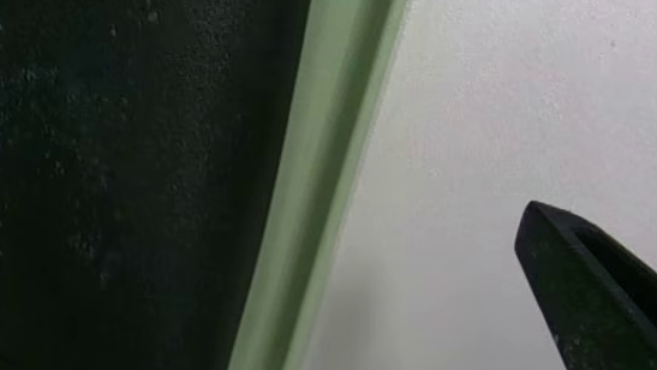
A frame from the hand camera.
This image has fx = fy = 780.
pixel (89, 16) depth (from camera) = 5.6 in
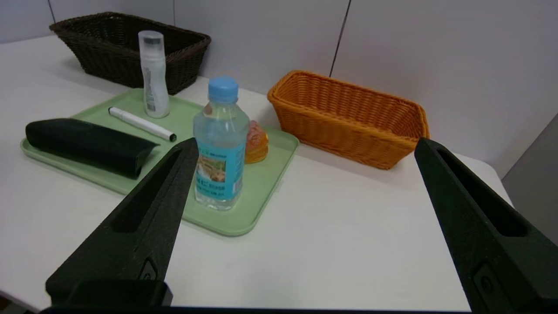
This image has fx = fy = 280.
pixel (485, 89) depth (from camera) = 21.5 in
